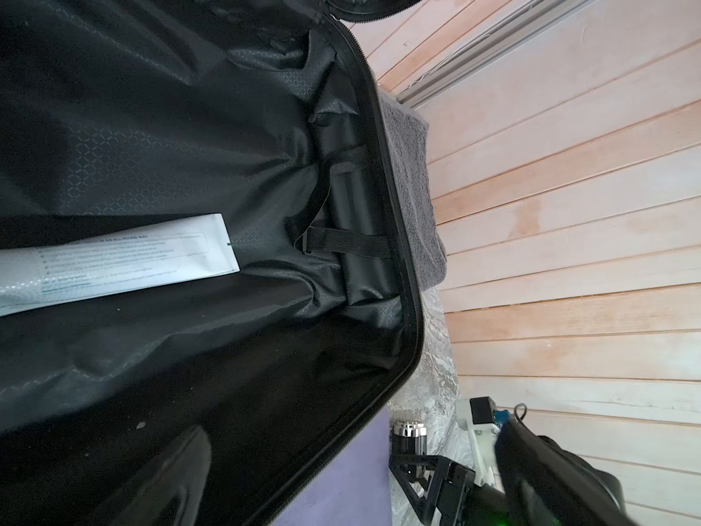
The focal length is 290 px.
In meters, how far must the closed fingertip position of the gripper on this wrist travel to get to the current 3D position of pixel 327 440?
0.108

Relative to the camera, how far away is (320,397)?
9.73 inches

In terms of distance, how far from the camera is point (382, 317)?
31.2 centimetres

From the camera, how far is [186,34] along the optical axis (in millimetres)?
237

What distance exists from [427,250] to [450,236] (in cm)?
15.3

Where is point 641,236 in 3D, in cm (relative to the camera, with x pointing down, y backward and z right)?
(-3.9, -46.7, 46.4)

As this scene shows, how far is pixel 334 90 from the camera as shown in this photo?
0.311 metres

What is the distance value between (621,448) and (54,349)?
2.530ft

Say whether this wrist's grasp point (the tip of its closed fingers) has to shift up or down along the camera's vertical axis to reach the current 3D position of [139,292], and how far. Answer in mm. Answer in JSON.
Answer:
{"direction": "up", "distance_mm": 36}

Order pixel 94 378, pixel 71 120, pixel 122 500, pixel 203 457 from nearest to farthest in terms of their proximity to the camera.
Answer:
pixel 122 500 < pixel 203 457 < pixel 94 378 < pixel 71 120

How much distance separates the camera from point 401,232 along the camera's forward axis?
309mm

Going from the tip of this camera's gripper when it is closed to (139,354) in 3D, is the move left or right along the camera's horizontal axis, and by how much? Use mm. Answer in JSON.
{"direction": "left", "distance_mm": 123}

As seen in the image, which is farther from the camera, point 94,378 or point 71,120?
point 71,120

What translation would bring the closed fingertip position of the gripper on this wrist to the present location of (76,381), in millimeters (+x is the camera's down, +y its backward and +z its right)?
(3, -57, -140)

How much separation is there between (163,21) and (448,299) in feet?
2.056

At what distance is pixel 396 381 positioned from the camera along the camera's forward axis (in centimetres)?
25.5

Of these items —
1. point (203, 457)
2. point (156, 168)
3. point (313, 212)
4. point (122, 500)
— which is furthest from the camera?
point (313, 212)

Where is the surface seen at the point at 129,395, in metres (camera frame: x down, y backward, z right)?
(0.075, -0.176, -0.133)

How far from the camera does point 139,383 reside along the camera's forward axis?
7.05 inches

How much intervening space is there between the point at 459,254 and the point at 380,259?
390mm

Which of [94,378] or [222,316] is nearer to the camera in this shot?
[94,378]

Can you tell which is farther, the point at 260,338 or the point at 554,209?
the point at 554,209

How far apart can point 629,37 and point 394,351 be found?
57.0cm

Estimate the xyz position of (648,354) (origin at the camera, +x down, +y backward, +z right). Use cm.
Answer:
(14.0, -47.7, 48.9)

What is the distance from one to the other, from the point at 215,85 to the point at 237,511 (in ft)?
0.975

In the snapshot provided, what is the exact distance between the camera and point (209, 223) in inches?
9.64

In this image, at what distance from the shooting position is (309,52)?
28.8cm
